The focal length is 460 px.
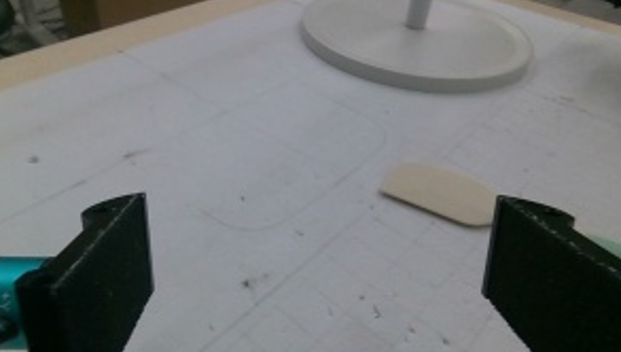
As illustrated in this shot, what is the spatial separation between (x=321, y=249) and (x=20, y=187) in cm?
17.1

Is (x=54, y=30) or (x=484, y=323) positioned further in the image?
(x=54, y=30)

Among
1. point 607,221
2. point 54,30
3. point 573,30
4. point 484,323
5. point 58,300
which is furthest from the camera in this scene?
point 54,30

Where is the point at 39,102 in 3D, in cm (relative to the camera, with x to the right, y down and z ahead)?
(-19.4, -5.2, 31.5)

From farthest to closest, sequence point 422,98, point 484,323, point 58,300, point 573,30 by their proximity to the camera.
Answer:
point 573,30, point 422,98, point 484,323, point 58,300

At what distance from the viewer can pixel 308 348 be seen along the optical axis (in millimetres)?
187

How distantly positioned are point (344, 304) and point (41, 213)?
16.4 centimetres

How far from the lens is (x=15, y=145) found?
10.83 inches

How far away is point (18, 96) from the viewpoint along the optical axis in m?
0.319

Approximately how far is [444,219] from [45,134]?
25.1 centimetres

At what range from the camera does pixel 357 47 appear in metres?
0.405

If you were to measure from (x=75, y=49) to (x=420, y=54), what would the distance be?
297 mm

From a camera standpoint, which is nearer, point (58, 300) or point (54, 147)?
point (58, 300)

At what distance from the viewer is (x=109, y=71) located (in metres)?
0.362

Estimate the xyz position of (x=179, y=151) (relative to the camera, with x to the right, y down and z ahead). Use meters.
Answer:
(-0.083, -0.015, 0.285)

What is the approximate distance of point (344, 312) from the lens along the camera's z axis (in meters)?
0.203

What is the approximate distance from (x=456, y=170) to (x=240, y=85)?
0.172 metres

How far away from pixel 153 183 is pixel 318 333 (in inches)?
5.16

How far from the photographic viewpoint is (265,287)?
0.688 feet

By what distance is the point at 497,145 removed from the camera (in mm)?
326

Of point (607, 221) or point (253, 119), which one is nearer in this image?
point (607, 221)

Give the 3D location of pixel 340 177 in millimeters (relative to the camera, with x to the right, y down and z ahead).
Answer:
(17, 1, 282)

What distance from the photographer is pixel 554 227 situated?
0.089m
